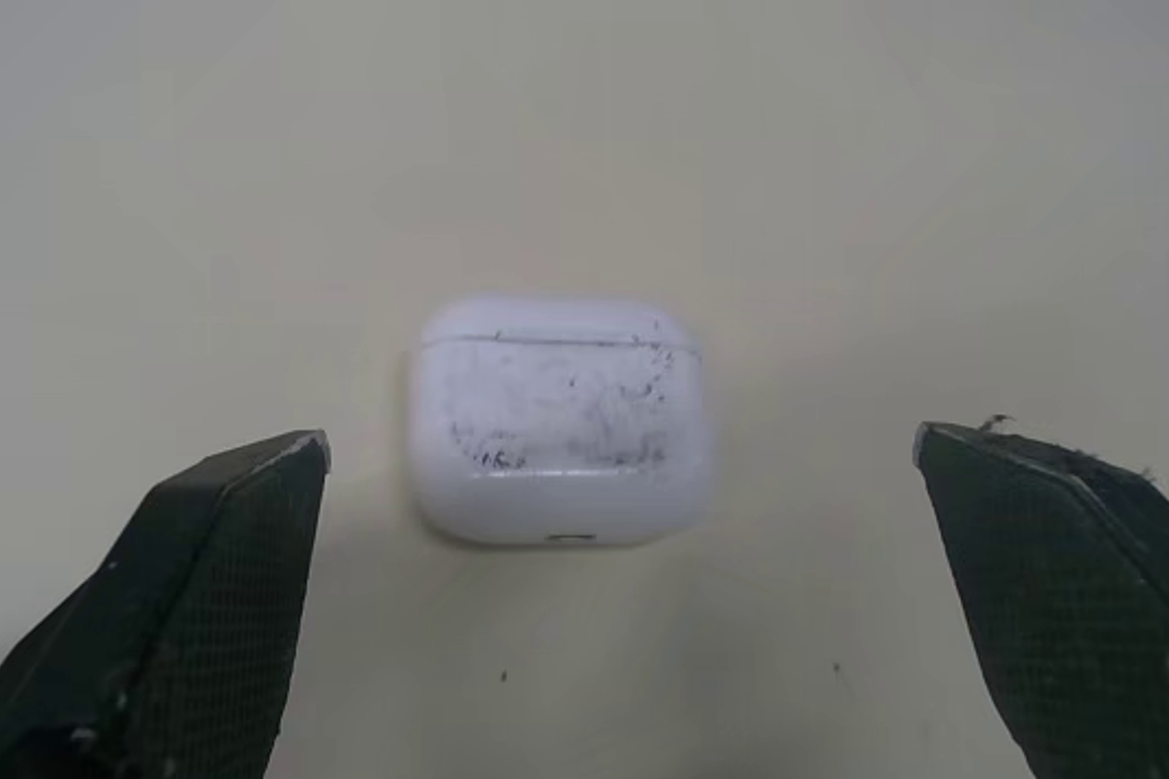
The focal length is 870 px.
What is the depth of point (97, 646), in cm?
6.0
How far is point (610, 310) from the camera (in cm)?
15.0
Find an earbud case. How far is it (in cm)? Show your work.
Position in the image: (562, 422)
Edge pixels: (406, 422), (709, 422)
Span in pixels = 709 - 406 = 303 px
Actual span ≈ 4.9 cm
Distance = focal length × actual span / span in pixels = 870 × 4.9 / 303 = 14.1 cm
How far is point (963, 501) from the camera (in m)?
0.09
